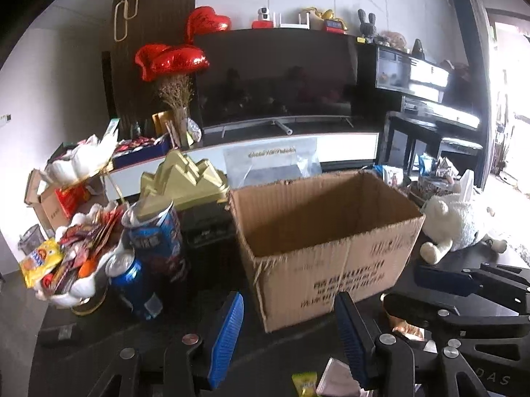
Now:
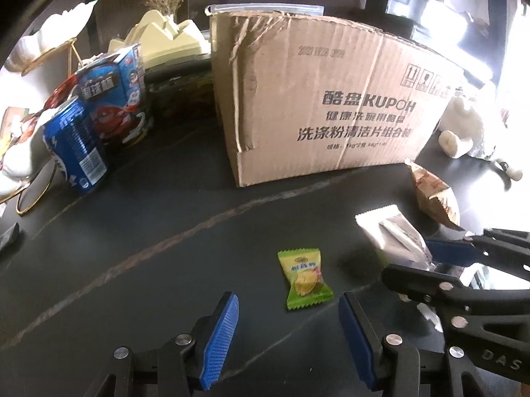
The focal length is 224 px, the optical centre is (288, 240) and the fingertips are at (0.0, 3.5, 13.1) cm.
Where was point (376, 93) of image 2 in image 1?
[351, 270]
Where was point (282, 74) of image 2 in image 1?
[286, 283]
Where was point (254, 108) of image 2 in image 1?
[271, 301]
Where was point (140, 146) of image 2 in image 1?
[184, 284]
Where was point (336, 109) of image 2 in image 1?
[323, 288]
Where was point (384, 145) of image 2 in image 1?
[364, 289]
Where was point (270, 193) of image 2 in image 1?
[286, 335]
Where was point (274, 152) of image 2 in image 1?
[286, 315]
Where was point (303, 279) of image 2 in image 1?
[306, 392]
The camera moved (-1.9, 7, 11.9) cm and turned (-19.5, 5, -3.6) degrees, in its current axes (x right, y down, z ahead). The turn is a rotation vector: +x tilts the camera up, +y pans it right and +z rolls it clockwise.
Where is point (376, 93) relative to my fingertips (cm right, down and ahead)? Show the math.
Match in image 1: (351, 270)
Lens distortion: too large to triangulate
Estimated depth ≈ 14.3 cm
Right of the camera ≈ 7.2 cm
Down from the camera ≈ -11.9 cm
From the fingertips = (right, down, depth) − fingertips = (7.2, -11.9, 14.3) − (0.0, 3.5, 13.1) = (7.2, -15.4, 1.2) cm
Between the fingers? no
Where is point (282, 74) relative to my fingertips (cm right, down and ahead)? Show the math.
Match in image 1: (286, 283)
Lens distortion: too large to triangulate
Estimated depth ≈ 11.4 cm
Right of the camera ≈ -0.4 cm
Down from the camera ≈ -10.5 cm
From the fingertips = (right, down, depth) − fingertips = (-0.4, -10.5, 11.4) − (0.0, 3.5, 13.1) = (-0.4, -14.0, -1.7) cm
Between the fingers? no
